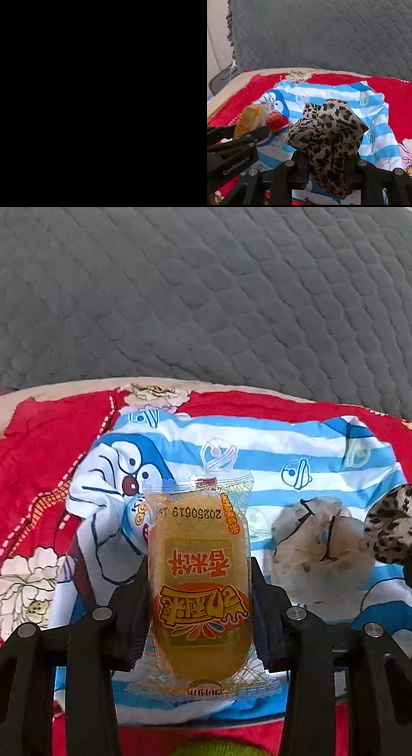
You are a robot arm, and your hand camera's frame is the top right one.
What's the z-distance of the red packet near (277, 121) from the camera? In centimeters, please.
Approximately 25.9 cm

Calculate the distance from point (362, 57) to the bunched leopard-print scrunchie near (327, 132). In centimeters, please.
Approximately 42.8 cm

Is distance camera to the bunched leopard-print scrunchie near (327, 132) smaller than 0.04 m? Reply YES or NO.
NO

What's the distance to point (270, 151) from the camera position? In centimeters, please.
Approximately 24.2 cm

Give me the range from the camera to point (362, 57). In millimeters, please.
Approximately 423 mm

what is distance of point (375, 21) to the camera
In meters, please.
Approximately 0.327 m

